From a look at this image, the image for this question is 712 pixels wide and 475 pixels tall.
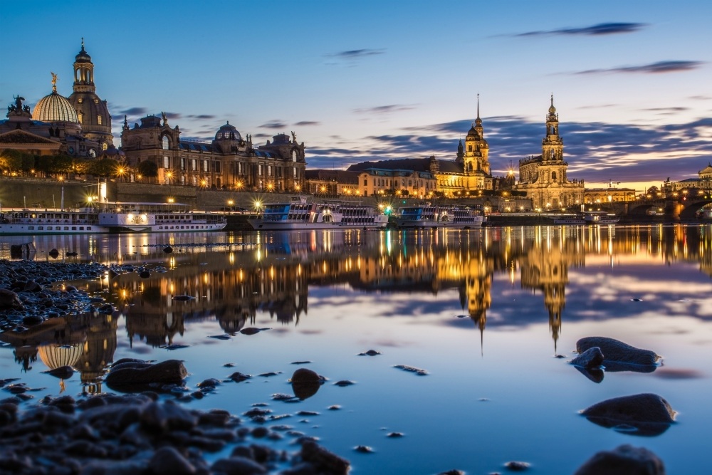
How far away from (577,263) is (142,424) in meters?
24.0

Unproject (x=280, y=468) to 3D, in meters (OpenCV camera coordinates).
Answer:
(-0.60, 1.85, 5.59)

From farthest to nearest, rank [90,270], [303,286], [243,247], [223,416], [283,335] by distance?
[243,247] → [90,270] → [303,286] → [283,335] → [223,416]

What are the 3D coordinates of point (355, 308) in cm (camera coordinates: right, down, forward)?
(-1, 149, 1476)

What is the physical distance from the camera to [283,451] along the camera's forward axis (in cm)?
600

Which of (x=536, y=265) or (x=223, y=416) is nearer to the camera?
(x=223, y=416)

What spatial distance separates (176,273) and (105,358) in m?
12.6

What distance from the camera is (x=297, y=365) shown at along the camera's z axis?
9.33 m

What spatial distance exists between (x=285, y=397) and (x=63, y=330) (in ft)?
18.7

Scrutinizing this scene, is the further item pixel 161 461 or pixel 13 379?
pixel 13 379

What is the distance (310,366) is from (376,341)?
6.35 feet

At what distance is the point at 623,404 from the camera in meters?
7.20

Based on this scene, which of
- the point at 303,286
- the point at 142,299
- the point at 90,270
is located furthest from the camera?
the point at 90,270

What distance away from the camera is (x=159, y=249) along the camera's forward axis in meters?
37.1

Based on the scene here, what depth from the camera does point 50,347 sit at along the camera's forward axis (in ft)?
34.0

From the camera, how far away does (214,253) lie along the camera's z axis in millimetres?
33969

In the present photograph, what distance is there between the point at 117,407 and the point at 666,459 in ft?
15.6

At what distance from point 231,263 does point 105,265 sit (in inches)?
186

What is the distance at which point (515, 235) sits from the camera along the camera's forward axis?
2571 inches

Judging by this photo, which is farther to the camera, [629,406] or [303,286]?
[303,286]

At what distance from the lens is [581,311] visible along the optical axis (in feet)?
46.0

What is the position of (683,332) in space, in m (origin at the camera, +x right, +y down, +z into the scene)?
(5.46, 1.58, 11.62)

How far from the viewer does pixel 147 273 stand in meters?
21.4
